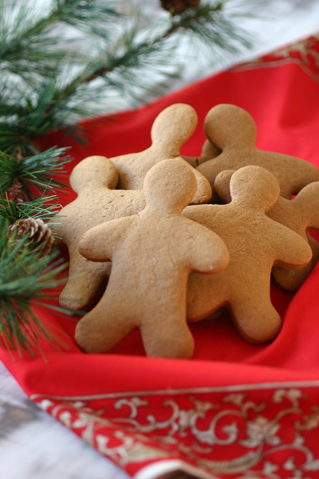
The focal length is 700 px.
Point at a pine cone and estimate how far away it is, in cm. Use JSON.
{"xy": [34, 234], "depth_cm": 36.4}
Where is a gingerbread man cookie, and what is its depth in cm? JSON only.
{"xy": [150, 268], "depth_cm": 35.6}
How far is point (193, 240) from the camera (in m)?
0.36
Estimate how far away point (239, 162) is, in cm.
43.6
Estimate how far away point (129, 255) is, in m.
0.36
